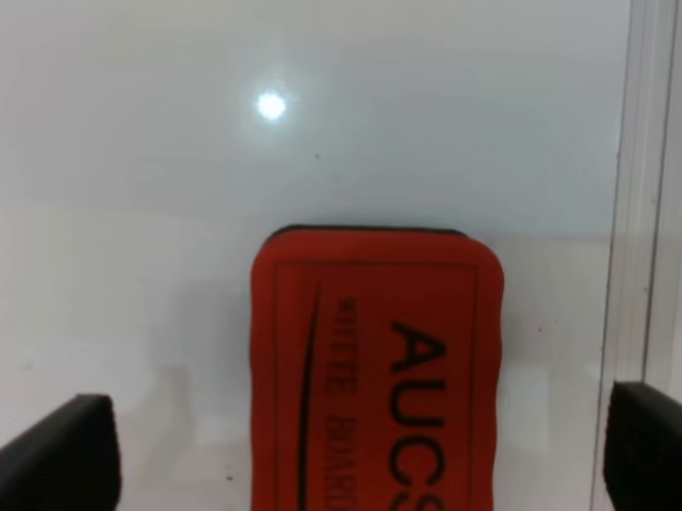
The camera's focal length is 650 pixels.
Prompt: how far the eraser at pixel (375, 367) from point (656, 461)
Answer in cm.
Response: 6.8 cm

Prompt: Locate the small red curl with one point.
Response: Small red curl not found

